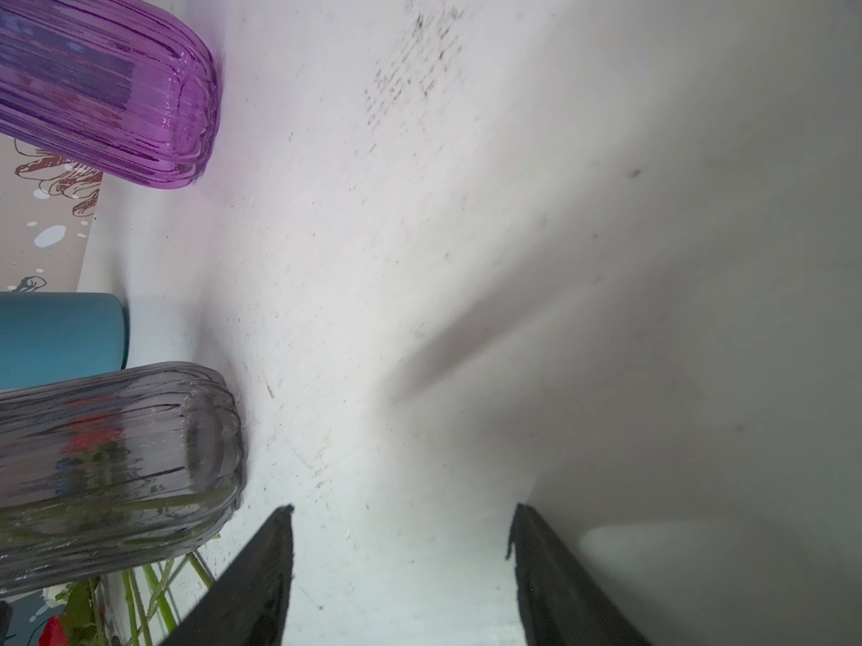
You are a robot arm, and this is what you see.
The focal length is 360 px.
- left or right from the fingertips to the purple vase at (89,77): left
- the purple vase at (89,77) approach depth from the jaw tips: 0.186 m
- Up or down in image to aim the jaws at the purple vase at (89,77): up
